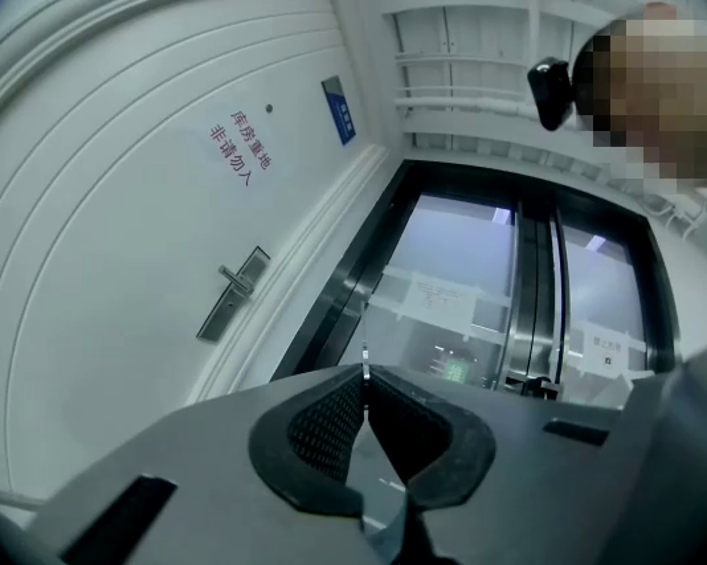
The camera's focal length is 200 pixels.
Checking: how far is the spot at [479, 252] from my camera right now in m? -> About 0.932 metres.
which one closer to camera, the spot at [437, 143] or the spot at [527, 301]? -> The spot at [527, 301].
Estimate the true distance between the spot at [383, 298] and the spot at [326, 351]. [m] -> About 0.364 metres.
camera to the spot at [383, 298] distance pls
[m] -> About 0.956 metres.
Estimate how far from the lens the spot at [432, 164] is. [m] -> About 1.247 metres.
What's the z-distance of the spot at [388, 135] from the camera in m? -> About 1.006 metres.
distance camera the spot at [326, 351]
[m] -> About 0.885 metres.
